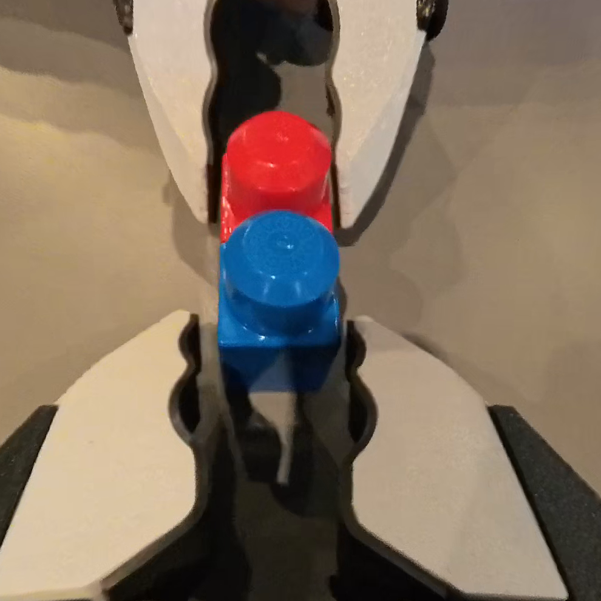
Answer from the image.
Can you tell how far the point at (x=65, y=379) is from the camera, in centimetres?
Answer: 15.0 centimetres.
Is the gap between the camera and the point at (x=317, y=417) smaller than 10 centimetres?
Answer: No.
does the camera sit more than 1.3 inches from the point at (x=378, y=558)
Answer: Yes.
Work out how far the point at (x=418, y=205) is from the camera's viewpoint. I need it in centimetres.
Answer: 19.7 centimetres.
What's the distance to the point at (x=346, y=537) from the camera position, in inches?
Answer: 2.7 inches.
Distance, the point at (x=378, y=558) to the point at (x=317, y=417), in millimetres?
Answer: 87 millimetres.
